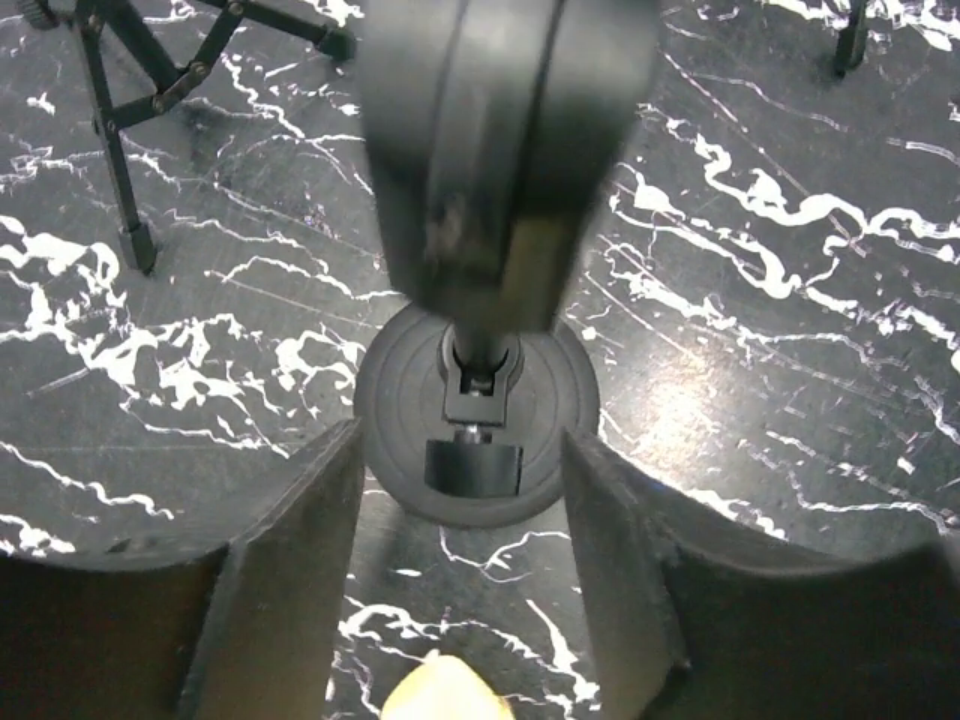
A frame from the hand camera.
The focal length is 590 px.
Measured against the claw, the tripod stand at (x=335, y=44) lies left.
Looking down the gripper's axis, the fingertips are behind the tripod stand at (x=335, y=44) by 24.3 cm.
